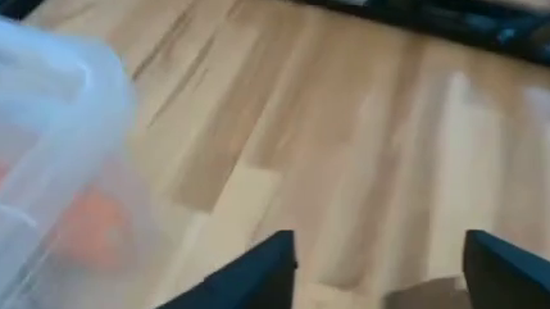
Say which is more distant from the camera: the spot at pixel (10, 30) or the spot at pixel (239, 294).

The spot at pixel (10, 30), by depth.

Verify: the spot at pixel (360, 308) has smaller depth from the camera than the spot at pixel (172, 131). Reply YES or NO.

YES

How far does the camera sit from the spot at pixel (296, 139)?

About 37.2 cm from the camera.

